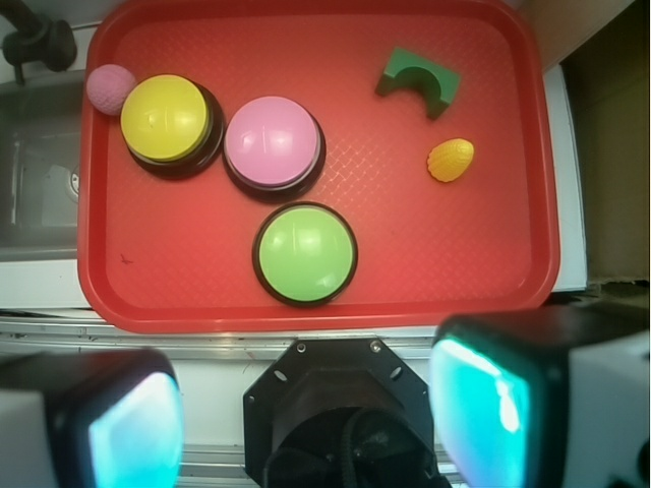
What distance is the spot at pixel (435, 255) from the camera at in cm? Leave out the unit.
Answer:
30.6
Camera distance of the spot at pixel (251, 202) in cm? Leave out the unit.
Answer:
31.2
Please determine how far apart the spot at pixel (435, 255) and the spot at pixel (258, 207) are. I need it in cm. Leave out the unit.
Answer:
16.9
